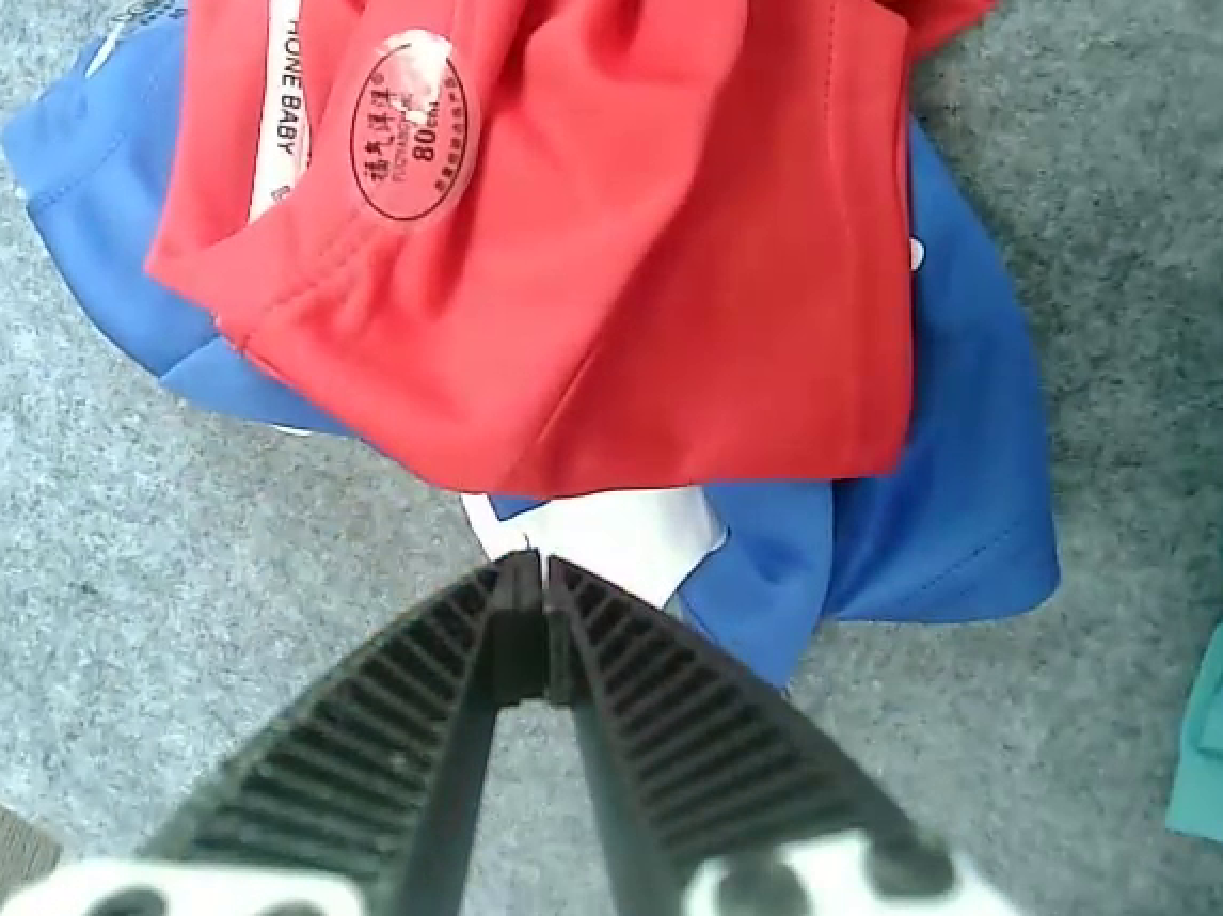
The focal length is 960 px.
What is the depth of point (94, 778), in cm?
30.5
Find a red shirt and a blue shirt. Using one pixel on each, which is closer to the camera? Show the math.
Red shirt: pixel (624, 218), depth: about 16.9 cm
Blue shirt: pixel (944, 498), depth: about 22.7 cm
Compare the depths: 16.9 < 22.7
Closer: red shirt
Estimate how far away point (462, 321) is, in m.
0.18
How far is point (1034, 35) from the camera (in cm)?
25.3
